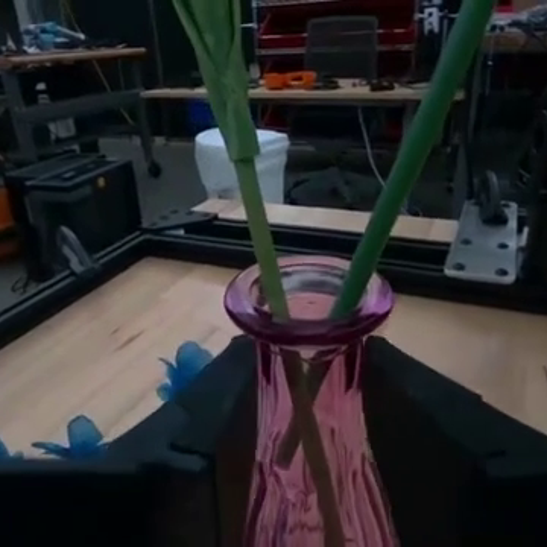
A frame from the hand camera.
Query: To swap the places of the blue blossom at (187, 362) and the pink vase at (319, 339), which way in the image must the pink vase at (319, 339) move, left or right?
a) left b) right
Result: a) left
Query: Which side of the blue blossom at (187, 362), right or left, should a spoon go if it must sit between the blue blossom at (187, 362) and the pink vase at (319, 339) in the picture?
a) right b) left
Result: a) right
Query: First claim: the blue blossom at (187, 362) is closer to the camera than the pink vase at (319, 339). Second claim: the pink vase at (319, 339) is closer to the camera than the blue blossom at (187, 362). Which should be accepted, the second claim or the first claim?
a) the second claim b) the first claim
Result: a) the second claim
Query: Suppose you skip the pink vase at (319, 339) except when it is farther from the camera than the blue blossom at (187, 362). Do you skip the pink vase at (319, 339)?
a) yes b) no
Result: a) yes
